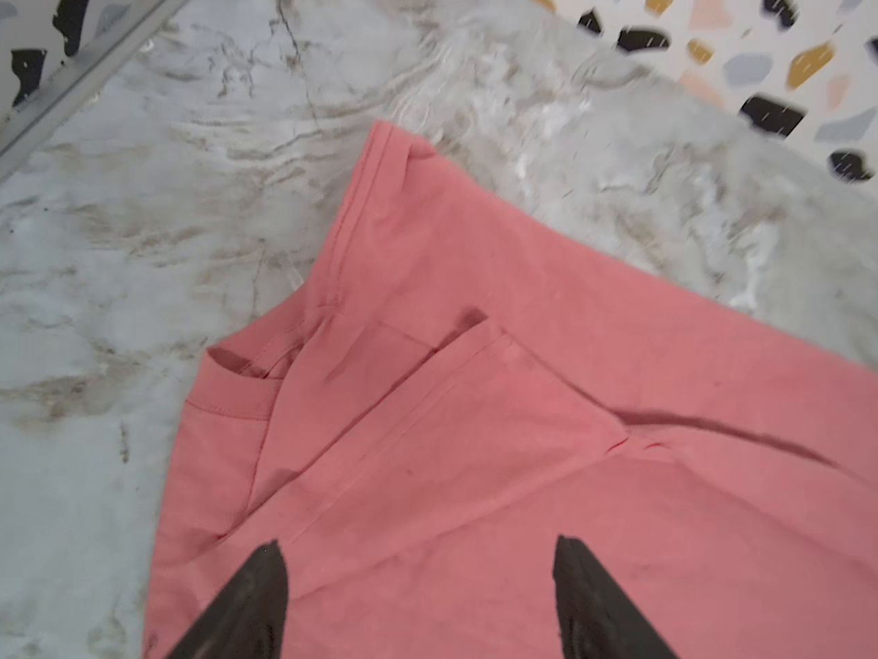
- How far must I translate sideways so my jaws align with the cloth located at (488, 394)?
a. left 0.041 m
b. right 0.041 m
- b
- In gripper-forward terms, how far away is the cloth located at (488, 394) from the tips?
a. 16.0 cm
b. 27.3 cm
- a
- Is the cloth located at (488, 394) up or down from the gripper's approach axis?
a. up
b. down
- b
